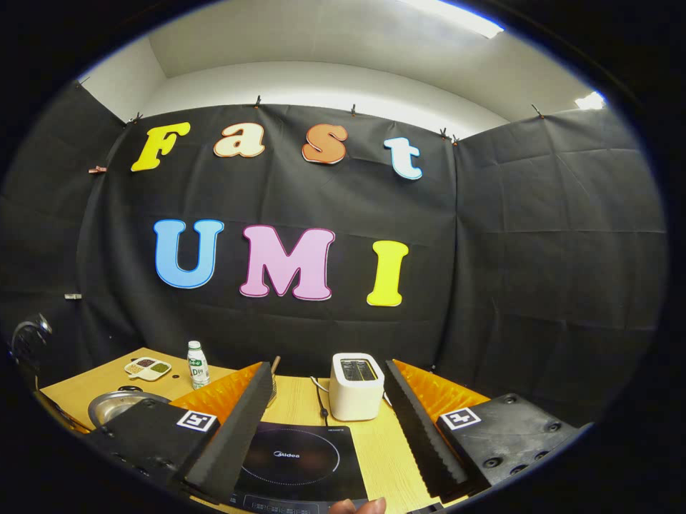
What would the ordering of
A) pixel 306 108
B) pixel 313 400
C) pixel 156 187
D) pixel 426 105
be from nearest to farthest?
pixel 313 400
pixel 156 187
pixel 306 108
pixel 426 105

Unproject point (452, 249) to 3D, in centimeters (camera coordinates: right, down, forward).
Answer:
(57.5, -4.7, 111.4)

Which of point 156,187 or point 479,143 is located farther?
point 479,143

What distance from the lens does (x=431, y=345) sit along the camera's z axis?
1045 mm

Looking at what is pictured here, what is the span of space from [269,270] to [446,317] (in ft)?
2.961

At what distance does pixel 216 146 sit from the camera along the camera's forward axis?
858 mm

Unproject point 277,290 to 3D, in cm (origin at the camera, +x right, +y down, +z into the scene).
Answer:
(-26.4, 15.6, 90.1)

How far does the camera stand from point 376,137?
3.626 feet

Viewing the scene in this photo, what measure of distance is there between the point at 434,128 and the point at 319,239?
50.55 inches

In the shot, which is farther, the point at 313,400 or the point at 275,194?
the point at 275,194

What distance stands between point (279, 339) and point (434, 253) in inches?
33.44

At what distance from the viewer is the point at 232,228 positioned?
2.884 ft

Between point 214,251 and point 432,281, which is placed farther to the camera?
point 432,281

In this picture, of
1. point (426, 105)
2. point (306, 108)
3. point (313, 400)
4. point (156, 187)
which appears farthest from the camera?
point (426, 105)

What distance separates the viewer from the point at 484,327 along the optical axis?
0.882 m

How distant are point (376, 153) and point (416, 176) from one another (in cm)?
24.5

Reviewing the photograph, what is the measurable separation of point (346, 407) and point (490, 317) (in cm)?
79.0

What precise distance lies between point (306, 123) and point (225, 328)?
3.937 feet

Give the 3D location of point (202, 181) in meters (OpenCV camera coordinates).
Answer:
(-0.620, -0.391, 0.844)

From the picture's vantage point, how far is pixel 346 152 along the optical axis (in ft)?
3.421

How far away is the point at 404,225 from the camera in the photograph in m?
1.054

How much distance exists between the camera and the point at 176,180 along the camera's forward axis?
78.3 cm

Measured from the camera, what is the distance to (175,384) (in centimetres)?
50.7
